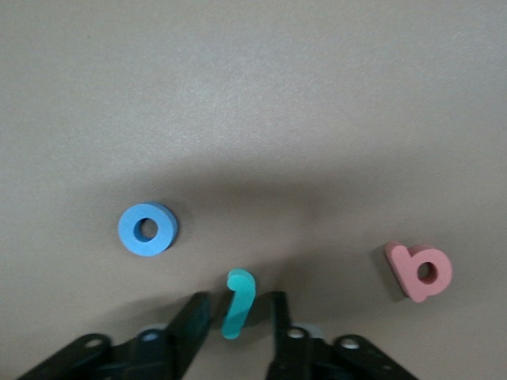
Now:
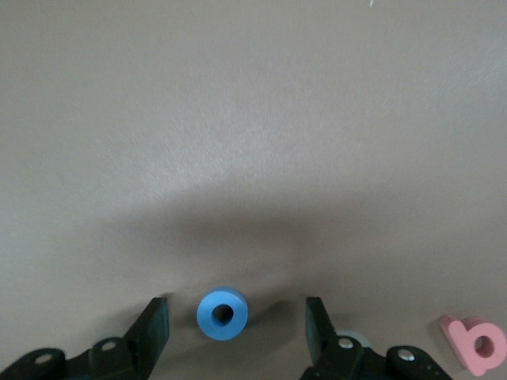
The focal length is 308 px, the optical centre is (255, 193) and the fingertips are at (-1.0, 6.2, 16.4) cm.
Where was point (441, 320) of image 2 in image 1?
[386, 245]
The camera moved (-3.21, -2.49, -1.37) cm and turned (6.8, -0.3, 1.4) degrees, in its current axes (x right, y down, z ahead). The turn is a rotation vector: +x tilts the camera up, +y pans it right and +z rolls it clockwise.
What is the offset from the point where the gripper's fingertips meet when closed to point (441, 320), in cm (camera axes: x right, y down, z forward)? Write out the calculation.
In image 1: (386, 245)
Lens distortion: small
Without the rotation = (386, 245) rotated by (-6.8, 0.3, -1.4) degrees = (393, 280)
Disparity in x = 393 - 441 = -48 px
Pixels from centre = 393 - 255 = 138 px
Depth = (focal length × move right - pixels from centre × move ahead) / disparity = (308 × (-3.21) - 138 × (-1.37)) / (-48) = (-988.68 - (-189.06)) / (-48) = -799.62 / (-48) = 16.7 cm
Right of the camera ≈ 10.2 cm
Down from the camera ≈ 7.0 cm
Offset = (right, down, depth) - fingertips = (10.2, 7.0, 16.7) - (-1.0, 6.2, 16.4) = (11.2, 0.8, 0.3) cm
Would the fingertips close on that exact spot? no
